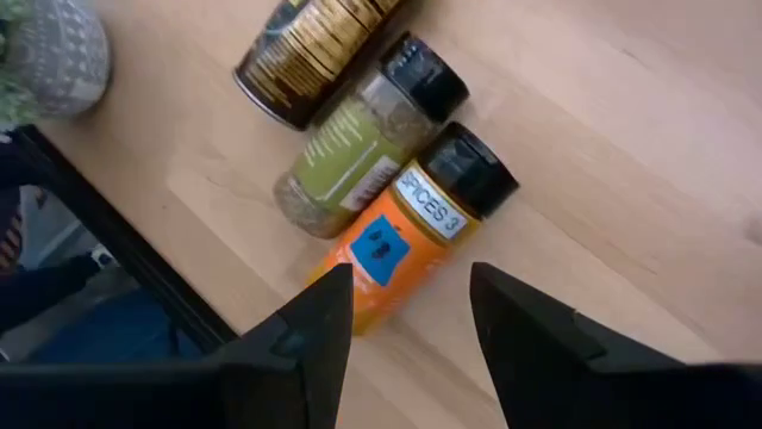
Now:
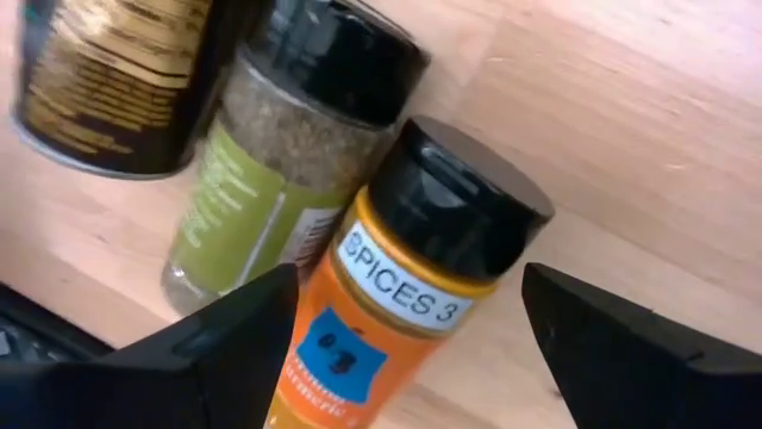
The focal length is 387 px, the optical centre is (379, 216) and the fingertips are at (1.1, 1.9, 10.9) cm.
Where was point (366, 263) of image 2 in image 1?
[413, 187]
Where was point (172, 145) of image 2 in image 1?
[307, 113]
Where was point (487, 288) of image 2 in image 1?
[476, 221]
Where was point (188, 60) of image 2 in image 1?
[340, 67]
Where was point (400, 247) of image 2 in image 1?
[436, 179]
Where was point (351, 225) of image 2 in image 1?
[407, 170]
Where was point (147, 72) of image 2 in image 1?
[321, 66]
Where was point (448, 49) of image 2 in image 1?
[476, 95]
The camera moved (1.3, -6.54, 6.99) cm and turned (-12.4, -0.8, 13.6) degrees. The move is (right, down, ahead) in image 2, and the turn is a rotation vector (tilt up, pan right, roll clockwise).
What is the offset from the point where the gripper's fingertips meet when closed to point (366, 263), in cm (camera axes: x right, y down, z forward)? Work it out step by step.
In image 1: (413, 187)
Lens distortion: small
With the camera's turn undone = (413, 187) rotated by (12.4, 0.8, -13.6) degrees = (402, 92)
Disparity in y = 92 - 263 = -171 px
Pixels from centre = 92 - 216 = -124 px
Depth = (focal length * move down - pixels from centre * move ahead) / disparity = (387 * (-6.54) - (-124) * 6.99) / (-171) = (-2530.98 - (-866.76)) / (-171) = -1664.22 / (-171) = 9.7 cm
Right of the camera = (x - centre x) * depth / focal length = (366 - 379) * 9.7 / 387 = -0.3 cm
Down from the camera = (y - centre y) * depth / focal length = (263 - 216) * 9.7 / 387 = 1.2 cm
From the fingertips = (right, down, depth) - fingertips = (-0.3, 1.2, 9.7) - (1.1, 1.9, 10.9) = (-1.4, -0.7, -1.2) cm
Would the fingertips close on that exact spot? maybe
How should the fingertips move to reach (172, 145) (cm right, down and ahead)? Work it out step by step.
In image 1: (307, 113)
Lens distortion: small
With the camera's turn undone = (307, 113) rotated by (12.4, 0.8, -13.6) degrees = (273, 39)
Disparity in y = 39 - 145 = -106 px
Pixels from centre = 39 - 216 = -177 px
Depth = (focal length * move down - pixels from centre * move ahead) / disparity = (387 * (-6.54) - (-177) * 6.99) / (-106) = (-2530.98 - (-1237.23)) / (-106) = -1293.75 / (-106) = 12.2 cm
Right of the camera = (x - centre x) * depth / focal length = (172 - 379) * 12.2 / 387 = -6.5 cm
Down from the camera = (y - centre y) * depth / focal length = (145 - 216) * 12.2 / 387 = -2.2 cm
From the fingertips = (right, down, depth) - fingertips = (-6.5, -2.2, 12.2) - (1.1, 1.9, 10.9) = (-7.6, -4.1, 1.3) cm
Would the fingertips close on that exact spot? no
